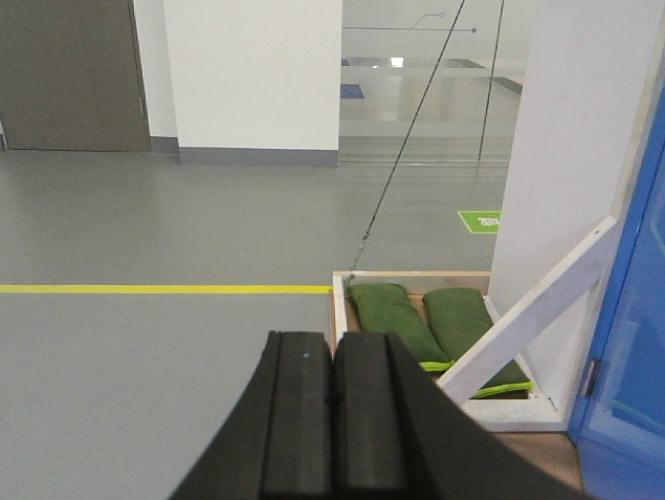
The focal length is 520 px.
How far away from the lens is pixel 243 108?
304.3cm

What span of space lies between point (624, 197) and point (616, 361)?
1.117 ft

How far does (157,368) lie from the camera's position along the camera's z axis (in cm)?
151.3

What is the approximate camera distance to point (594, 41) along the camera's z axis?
111.6 cm

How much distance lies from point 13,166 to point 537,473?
12.014 ft

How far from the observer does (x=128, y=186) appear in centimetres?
284.3

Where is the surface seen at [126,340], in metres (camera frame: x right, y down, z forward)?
(-0.640, 0.280, 1.631)

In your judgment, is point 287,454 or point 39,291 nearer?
point 287,454

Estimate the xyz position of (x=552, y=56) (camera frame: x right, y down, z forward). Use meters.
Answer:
(0.559, -0.493, 1.310)

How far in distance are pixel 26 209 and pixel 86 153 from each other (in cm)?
92.1

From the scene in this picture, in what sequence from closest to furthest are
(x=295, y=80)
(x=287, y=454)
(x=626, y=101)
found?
(x=287, y=454) < (x=626, y=101) < (x=295, y=80)

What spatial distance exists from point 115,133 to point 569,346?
3.04 metres

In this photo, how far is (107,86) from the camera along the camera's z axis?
3.22 m

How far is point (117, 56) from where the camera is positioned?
3.14 m

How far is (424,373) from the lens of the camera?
10.6cm

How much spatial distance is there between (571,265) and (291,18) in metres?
2.30

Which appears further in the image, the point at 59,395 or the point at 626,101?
the point at 59,395

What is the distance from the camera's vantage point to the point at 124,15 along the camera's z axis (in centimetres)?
303.8

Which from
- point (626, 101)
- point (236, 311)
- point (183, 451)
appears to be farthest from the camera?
point (236, 311)

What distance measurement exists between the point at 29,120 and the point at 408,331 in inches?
118.41

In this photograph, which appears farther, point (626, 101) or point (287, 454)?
point (626, 101)

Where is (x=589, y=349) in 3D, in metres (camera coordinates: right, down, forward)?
(0.580, 0.225, 1.190)

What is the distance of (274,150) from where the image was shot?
3.15 meters
